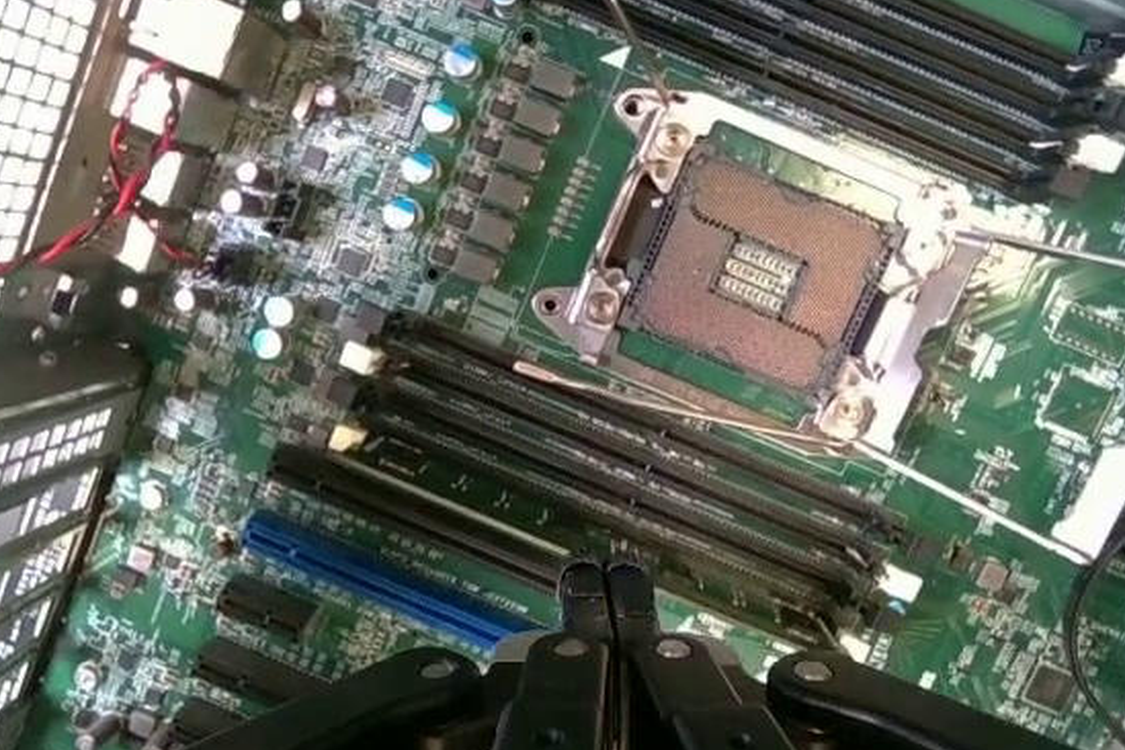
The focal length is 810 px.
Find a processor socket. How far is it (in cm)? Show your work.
Location: (757, 277)
Edge pixels: (657, 233), (860, 320)
Size in the image = √((860 − 657)² + (320 − 233)²) = 221 px
Physical size ≈ 5.8 cm
Depth = focal length × physical size / size in the image = 810 × 5.8 / 221 = 21.3 cm
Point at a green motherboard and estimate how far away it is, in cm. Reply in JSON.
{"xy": [1039, 359], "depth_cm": 21.1}
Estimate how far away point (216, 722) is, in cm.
22.6
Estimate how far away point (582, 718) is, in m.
0.088
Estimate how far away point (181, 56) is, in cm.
18.4
